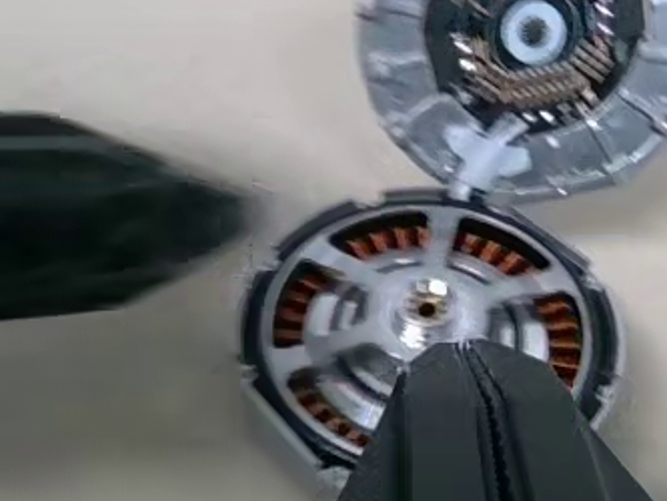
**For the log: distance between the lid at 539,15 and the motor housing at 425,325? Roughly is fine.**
8 cm.

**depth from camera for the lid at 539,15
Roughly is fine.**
20 cm.

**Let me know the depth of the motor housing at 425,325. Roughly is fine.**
18 cm.

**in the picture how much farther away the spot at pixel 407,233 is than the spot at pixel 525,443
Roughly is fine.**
13 cm.

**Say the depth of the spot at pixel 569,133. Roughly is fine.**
20 cm.

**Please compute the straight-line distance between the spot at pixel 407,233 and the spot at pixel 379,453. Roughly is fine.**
12 cm.

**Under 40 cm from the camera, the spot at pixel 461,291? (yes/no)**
Yes.

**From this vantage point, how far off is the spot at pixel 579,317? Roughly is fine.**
18 cm.

